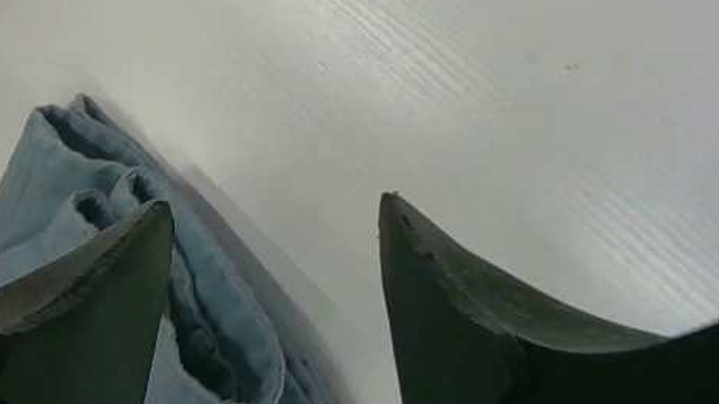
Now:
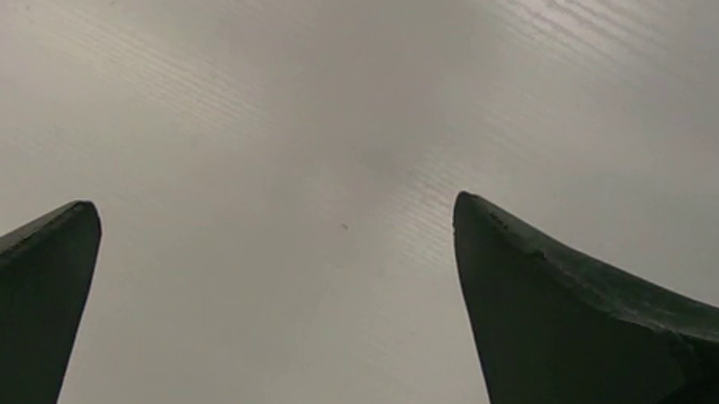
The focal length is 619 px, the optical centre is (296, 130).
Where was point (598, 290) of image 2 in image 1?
on the gripper
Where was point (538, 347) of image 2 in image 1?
on the gripper
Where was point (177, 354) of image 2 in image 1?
out of view
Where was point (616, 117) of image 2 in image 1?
out of view
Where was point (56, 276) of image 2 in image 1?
on the gripper
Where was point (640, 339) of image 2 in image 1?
on the gripper
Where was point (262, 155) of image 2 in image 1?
out of view
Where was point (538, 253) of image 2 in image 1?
on the gripper
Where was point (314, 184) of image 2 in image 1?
out of view
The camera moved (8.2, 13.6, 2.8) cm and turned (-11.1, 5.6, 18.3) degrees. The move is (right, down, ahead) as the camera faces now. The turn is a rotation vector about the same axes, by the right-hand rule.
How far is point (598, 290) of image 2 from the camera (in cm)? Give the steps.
Match in image 1: it moves with the camera, so can't triangulate
Depth by eye ≈ 8.7 cm
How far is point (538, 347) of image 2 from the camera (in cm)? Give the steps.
Match in image 1: it moves with the camera, so can't triangulate
Depth by eye ≈ 9.8 cm
